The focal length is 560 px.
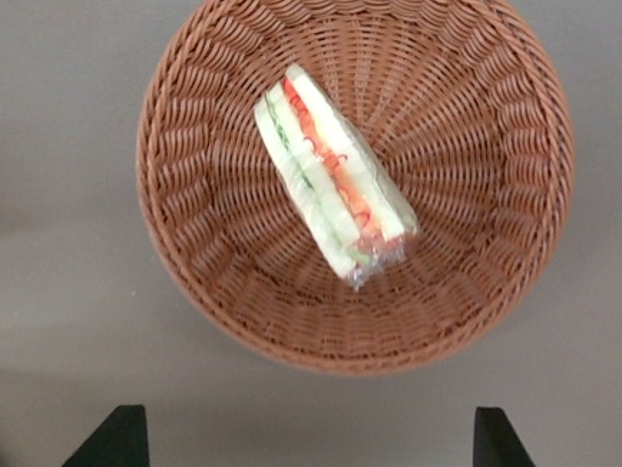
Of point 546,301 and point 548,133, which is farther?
point 546,301

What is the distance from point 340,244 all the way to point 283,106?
113mm

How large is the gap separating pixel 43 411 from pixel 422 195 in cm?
38.7

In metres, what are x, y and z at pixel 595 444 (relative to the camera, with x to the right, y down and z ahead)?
(0.258, 0.192, 0.481)

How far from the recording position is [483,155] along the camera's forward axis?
0.399 metres

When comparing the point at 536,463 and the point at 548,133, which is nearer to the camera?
the point at 548,133

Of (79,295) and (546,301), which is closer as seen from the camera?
(546,301)

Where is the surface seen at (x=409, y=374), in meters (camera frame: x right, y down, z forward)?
(0.085, 0.122, 0.475)

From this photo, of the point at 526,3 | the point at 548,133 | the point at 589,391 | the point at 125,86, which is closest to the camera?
the point at 548,133

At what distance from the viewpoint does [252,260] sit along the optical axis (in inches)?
17.48

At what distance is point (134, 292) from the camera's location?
0.473 metres

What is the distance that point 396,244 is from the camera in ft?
1.012

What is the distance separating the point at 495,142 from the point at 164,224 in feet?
0.797

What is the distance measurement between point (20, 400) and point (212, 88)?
0.335 meters

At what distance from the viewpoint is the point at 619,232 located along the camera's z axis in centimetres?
42.2

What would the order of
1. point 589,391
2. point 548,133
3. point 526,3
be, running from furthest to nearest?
point 589,391 → point 526,3 → point 548,133

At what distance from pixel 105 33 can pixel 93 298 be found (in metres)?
0.211

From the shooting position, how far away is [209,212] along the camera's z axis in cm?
42.9

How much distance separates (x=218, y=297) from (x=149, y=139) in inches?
4.78

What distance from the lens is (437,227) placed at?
1.377ft

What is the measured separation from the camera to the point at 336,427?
49.7 centimetres

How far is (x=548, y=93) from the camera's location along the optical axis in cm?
33.9

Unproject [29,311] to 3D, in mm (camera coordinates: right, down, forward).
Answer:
(-236, 66, 487)
